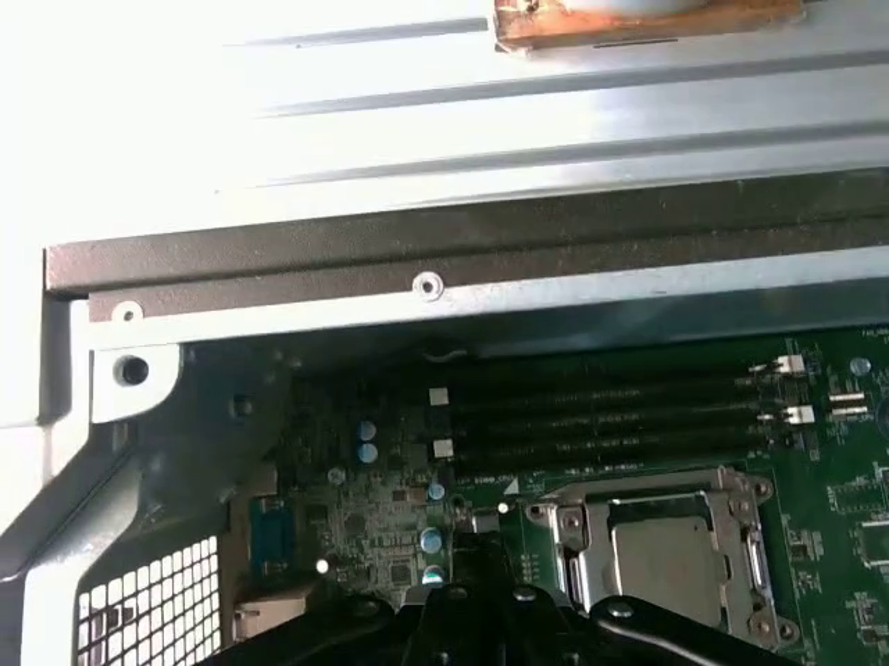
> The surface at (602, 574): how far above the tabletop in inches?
1.3 in
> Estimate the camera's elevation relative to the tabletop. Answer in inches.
10.2 in
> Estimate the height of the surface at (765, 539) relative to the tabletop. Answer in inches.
0.9 in
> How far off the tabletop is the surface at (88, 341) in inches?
6.8 in
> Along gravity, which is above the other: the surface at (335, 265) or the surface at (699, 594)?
The surface at (335, 265)
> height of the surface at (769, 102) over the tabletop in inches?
0.0 in
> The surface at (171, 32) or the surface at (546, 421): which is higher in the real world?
The surface at (546, 421)
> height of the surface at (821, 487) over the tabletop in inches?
0.9 in
